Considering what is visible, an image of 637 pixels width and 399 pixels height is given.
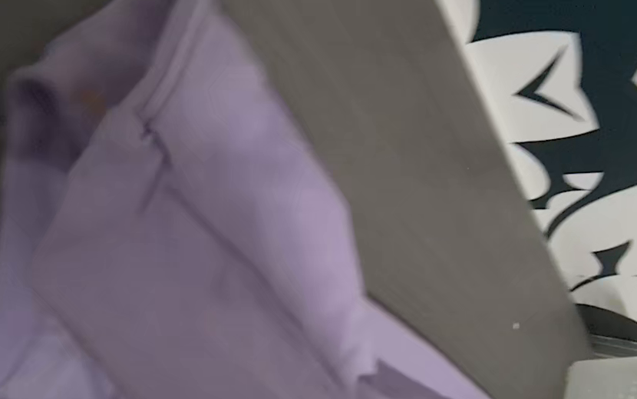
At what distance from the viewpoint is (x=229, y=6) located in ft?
0.754

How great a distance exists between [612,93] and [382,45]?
0.225 meters

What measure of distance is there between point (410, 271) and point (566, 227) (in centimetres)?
34.2

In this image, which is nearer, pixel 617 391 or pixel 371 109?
pixel 371 109

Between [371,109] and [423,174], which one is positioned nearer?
[371,109]

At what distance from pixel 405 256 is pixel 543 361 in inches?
13.79

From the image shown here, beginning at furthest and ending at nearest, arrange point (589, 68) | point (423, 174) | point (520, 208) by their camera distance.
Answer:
point (520, 208) → point (589, 68) → point (423, 174)

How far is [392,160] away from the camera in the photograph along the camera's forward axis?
0.320 metres

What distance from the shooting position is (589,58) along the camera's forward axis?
0.389 m

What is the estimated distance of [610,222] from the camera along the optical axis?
0.547 m

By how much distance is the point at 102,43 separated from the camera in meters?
0.184

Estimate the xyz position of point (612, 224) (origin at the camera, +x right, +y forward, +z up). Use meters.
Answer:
(0.339, 0.549, -0.026)

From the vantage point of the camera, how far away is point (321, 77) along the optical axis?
0.272 metres

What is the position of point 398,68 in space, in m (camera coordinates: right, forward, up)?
(0.052, 0.323, 0.074)

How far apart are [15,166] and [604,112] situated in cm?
42.7

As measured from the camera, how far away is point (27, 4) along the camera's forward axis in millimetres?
175

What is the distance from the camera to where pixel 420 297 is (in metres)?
0.352

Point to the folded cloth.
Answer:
(213, 298)
